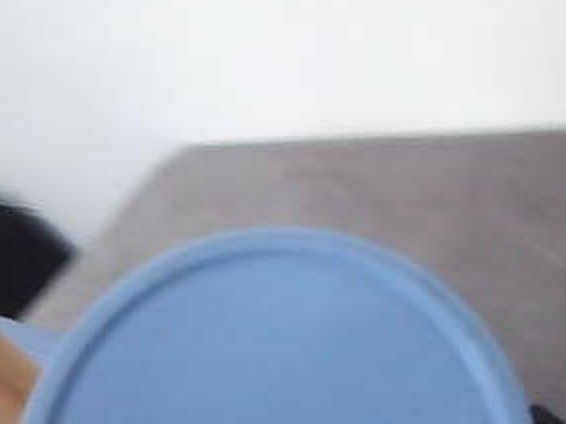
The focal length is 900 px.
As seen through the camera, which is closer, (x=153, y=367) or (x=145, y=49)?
(x=153, y=367)

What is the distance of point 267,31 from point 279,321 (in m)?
0.718

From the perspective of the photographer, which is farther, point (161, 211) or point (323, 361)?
point (161, 211)

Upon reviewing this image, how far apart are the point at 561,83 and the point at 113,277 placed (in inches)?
20.51

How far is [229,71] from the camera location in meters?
0.890

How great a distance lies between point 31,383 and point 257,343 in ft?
0.651

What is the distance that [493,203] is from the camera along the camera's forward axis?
0.660 m

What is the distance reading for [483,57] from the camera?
0.669 meters

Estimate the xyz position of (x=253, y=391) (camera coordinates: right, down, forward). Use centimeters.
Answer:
(-0.3, 1.9, 9.8)

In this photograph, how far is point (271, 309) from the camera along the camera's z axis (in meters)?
0.102

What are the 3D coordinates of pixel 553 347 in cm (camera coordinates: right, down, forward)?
(15.7, 7.8, 52.4)

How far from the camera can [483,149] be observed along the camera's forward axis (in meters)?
0.718

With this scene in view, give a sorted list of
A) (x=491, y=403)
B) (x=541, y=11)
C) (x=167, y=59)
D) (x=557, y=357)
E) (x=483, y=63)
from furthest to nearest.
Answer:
(x=167, y=59), (x=483, y=63), (x=541, y=11), (x=557, y=357), (x=491, y=403)

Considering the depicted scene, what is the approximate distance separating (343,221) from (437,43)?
170 millimetres

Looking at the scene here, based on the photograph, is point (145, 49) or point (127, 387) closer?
point (127, 387)

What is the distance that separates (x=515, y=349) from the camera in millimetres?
541

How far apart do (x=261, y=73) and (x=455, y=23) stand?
0.246 metres

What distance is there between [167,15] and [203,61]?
0.057 metres

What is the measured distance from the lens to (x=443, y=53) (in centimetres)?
69.1

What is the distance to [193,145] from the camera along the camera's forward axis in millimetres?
1048

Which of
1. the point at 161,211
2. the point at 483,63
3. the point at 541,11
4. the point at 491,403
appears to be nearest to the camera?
the point at 491,403

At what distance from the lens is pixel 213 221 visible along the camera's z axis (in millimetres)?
918

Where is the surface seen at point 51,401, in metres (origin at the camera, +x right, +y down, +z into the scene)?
(-0.026, 0.021, 0.099)
